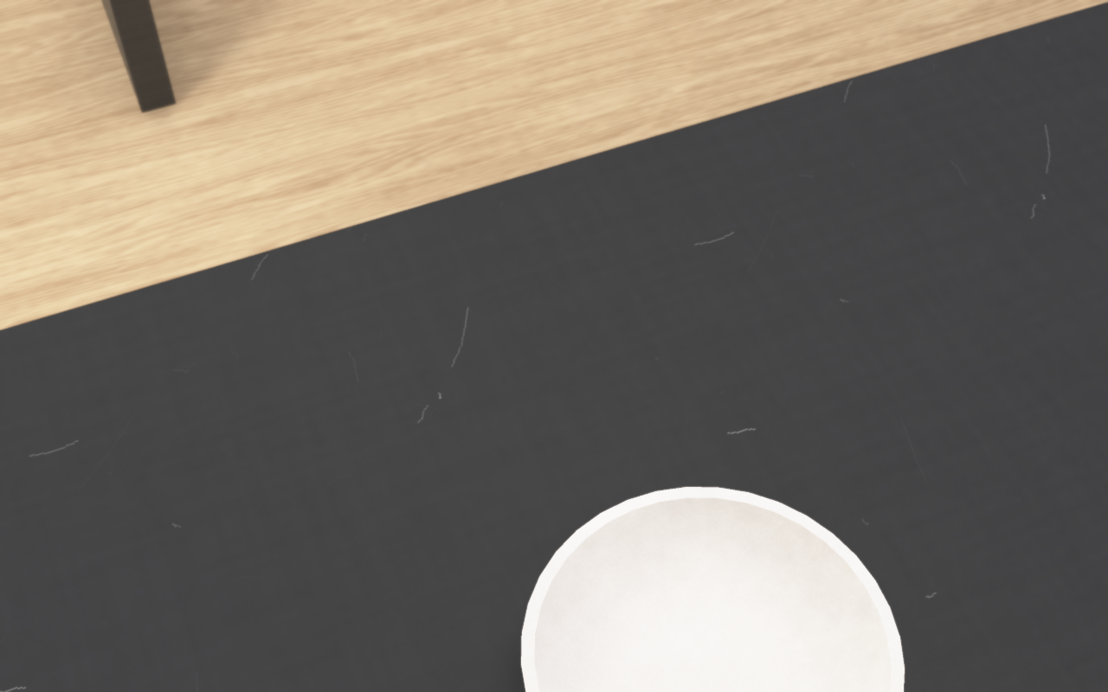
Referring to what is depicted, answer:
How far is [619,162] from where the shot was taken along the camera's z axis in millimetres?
460

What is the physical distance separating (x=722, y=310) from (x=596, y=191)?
57 mm

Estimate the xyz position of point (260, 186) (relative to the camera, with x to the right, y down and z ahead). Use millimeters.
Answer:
(-275, -150, 1407)

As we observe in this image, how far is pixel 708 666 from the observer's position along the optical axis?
14.03 inches

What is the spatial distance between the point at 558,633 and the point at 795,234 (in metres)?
0.153

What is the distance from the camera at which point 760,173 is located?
1.502 ft

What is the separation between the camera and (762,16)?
1560 mm

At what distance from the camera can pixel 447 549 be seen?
379 mm

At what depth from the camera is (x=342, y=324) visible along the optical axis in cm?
42.1

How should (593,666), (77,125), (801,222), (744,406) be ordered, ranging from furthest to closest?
1. (77,125)
2. (801,222)
3. (744,406)
4. (593,666)

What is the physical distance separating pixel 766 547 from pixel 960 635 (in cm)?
5.2

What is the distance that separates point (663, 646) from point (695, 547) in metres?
0.026

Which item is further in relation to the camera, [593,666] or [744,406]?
[744,406]

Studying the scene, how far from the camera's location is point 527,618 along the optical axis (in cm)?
34.3

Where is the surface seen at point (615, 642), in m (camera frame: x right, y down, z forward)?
(0.015, 0.071, 0.359)

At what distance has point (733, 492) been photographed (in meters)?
0.364

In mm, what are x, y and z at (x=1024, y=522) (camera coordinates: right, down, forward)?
(121, 45, 386)

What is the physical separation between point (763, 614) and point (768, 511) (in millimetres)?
25

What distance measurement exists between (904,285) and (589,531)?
5.29 inches

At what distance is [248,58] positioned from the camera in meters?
1.511

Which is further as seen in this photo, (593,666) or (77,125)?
(77,125)

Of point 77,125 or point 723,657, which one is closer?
point 723,657

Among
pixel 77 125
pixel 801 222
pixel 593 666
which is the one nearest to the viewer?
pixel 593 666
